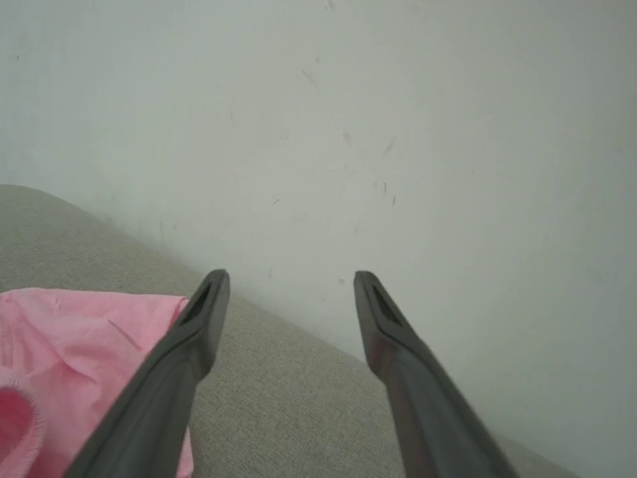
**Question:** Tell me the distance from the viewpoint to the garment at [1, 332]. Answer in a sentence.
**Answer:** Its depth is about 24.0 centimetres.

**Question:** camera to point [630, 318] distance pls
Tell me briefly.
**Answer:** 41.5 centimetres from the camera.

**Question:** How far is point [52, 350] from where the picture was taken? Tell me briefly.
**Answer:** 24.6 centimetres from the camera.

**Question:** Taking point [261, 30] as the closer one, how much farther is point [220, 207]? Answer in a sentence.
**Answer:** It's 10.6 centimetres deeper.

